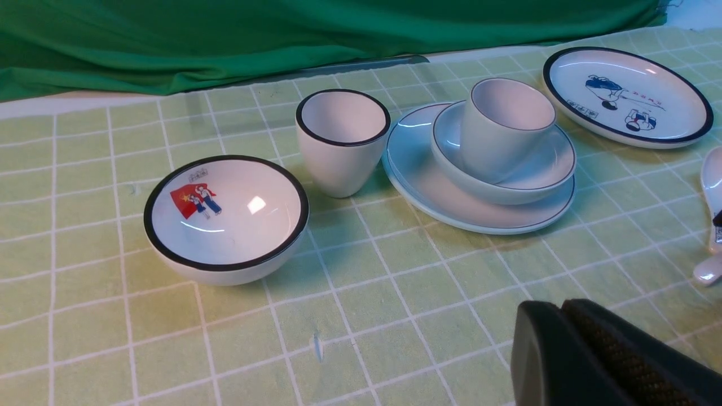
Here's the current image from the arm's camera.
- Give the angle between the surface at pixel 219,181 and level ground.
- 71 degrees
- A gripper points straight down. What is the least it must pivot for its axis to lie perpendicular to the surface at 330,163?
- 78 degrees
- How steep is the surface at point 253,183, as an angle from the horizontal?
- 65 degrees
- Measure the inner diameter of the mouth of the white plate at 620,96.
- 18 cm
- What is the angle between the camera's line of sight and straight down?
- 45 degrees
